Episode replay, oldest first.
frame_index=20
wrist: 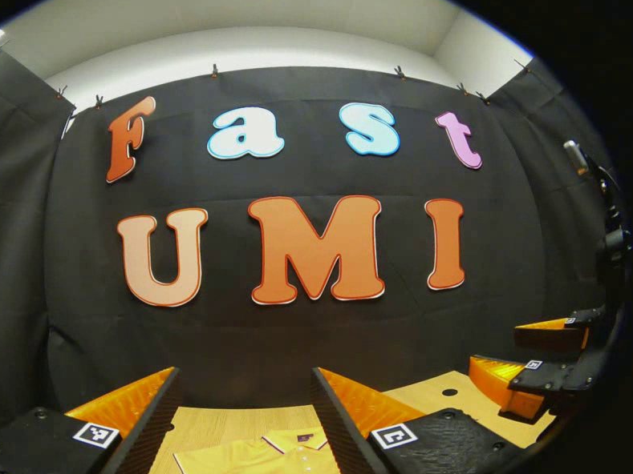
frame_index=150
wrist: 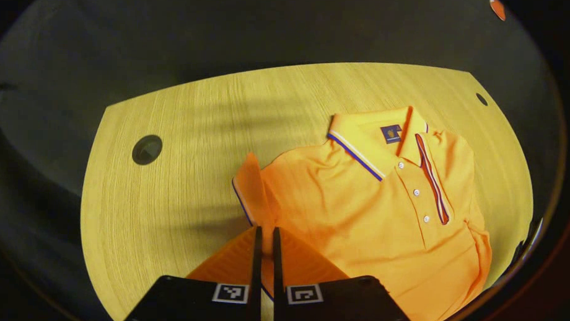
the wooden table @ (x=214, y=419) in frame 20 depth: 510 millimetres
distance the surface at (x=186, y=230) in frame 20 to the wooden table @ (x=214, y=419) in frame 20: 640 millimetres
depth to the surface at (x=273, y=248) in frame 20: 669 millimetres
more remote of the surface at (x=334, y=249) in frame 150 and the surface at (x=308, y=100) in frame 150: the surface at (x=308, y=100) in frame 150
